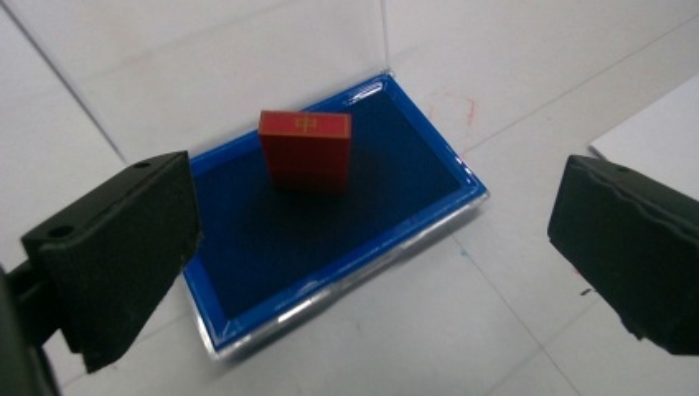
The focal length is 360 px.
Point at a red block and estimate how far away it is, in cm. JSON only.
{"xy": [305, 150], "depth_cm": 13.4}
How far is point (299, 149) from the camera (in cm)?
13.3
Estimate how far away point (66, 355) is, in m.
0.14
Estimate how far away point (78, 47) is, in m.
0.21
